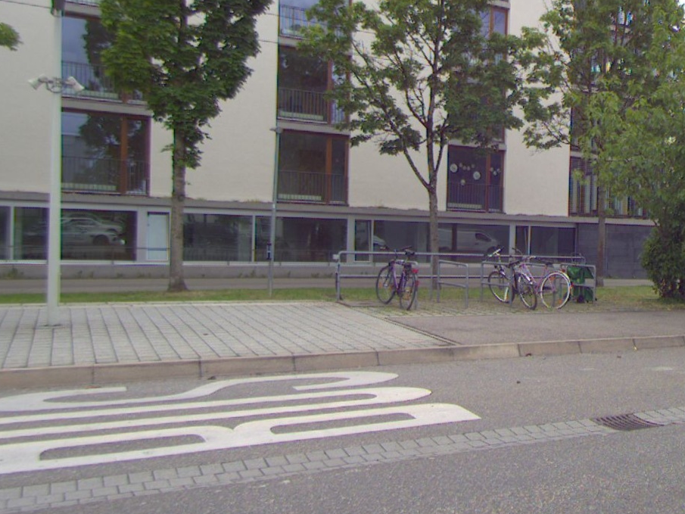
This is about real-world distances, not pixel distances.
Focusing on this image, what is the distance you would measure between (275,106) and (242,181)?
272 centimetres

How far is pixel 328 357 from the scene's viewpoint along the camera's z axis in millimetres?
8689

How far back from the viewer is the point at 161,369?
8112 millimetres

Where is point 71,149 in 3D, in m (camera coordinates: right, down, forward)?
(-8.65, -3.41, 26.52)

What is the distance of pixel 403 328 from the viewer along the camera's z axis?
1038 cm

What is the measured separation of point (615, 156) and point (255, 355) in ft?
25.8

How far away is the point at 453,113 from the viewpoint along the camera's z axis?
66.8 ft

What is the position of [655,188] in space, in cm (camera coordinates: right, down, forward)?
(570, -120, 1287)

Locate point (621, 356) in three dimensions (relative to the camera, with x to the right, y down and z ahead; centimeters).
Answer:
(359, 124, 919)

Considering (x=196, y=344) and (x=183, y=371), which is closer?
(x=183, y=371)

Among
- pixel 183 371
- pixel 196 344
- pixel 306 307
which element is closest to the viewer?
pixel 183 371

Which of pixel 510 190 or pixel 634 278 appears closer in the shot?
pixel 634 278

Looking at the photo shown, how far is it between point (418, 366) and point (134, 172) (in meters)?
20.7

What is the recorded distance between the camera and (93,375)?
7901 mm

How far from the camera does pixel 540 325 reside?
10.6 meters

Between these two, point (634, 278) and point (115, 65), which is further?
point (634, 278)

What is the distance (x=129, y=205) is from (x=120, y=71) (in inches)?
256

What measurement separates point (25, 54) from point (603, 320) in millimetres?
18960

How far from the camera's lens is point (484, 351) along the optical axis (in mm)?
9417

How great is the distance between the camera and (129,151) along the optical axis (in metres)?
27.3

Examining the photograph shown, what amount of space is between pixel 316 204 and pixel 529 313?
1376 cm

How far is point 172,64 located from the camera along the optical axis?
1774 centimetres

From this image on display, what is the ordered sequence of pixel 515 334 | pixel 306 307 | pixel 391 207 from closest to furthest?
pixel 515 334 → pixel 306 307 → pixel 391 207
